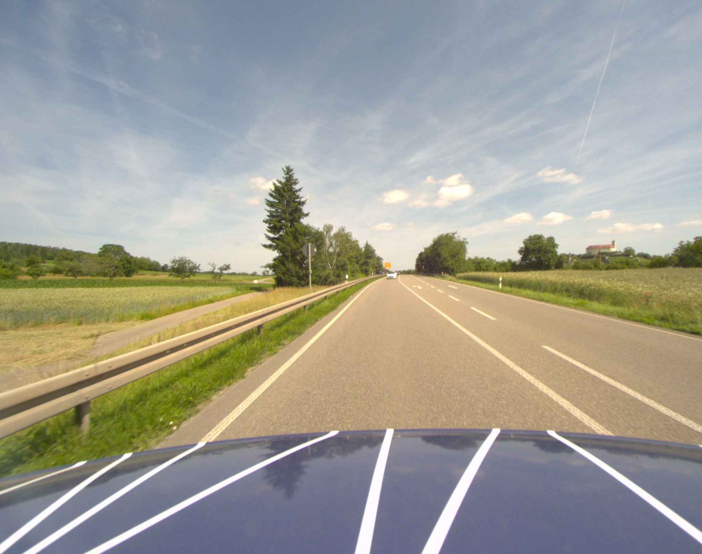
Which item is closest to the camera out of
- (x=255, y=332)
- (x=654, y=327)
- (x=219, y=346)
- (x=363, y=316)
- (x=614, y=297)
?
(x=219, y=346)

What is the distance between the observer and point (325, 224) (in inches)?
2457

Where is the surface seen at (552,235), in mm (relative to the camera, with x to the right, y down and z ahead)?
(43905, -8983, 63052)

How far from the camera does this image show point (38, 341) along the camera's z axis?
62.0 ft

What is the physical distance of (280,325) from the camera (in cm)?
946

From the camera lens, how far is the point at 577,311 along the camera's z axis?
11.1 m

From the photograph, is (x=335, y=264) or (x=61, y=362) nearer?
(x=61, y=362)

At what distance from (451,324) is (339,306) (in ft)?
21.9

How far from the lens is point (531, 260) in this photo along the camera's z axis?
2459 inches

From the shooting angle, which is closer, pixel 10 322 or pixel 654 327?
pixel 654 327

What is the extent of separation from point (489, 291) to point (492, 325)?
14740 mm

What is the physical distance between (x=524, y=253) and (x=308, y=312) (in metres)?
67.8

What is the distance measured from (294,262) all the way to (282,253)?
9.38ft

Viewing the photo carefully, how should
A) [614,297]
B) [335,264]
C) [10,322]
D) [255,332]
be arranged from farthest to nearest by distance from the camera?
[335,264] > [10,322] > [614,297] > [255,332]

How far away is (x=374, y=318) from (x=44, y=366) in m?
13.2

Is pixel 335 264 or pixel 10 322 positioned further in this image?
pixel 335 264

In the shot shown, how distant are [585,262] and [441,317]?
237 feet

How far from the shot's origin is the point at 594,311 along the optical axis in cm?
1041

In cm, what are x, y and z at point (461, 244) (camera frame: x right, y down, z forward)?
(2652, -762, 7168)

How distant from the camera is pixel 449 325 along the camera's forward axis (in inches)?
353

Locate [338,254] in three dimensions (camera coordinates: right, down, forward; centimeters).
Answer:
(-199, -428, 6103)

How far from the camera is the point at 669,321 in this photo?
736cm

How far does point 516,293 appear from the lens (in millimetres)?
19045
